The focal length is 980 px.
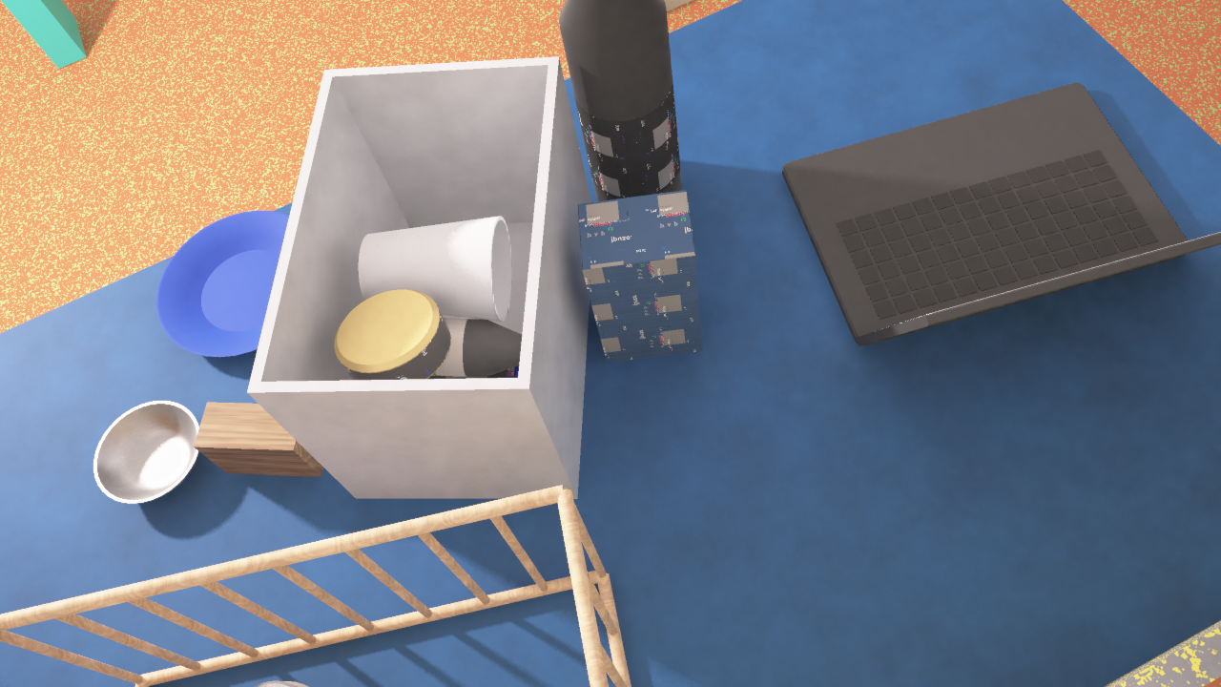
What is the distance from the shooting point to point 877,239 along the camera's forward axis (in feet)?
3.026

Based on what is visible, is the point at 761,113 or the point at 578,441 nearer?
the point at 578,441

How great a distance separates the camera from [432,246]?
0.785 m

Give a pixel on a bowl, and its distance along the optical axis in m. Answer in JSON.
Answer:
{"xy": [146, 452], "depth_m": 0.917}

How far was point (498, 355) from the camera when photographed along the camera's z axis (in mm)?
799

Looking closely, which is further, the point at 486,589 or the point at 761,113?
the point at 761,113

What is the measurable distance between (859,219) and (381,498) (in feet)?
1.688

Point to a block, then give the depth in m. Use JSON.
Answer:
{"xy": [251, 443], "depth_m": 0.841}

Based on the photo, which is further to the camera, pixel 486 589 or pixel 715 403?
pixel 715 403

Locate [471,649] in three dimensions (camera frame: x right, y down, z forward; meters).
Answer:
(-0.113, 0.249, 0.799)

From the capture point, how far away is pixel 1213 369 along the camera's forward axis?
2.745 ft

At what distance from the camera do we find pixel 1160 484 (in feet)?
2.611

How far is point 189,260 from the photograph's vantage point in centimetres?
100.5

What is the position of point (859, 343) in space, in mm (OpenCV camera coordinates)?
(222, 0, 872)

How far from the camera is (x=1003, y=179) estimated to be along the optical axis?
0.938 m

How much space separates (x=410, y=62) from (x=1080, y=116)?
5.737ft

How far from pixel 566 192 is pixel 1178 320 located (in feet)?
1.800

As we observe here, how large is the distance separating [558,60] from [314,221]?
0.772ft

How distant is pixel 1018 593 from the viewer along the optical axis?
769 millimetres
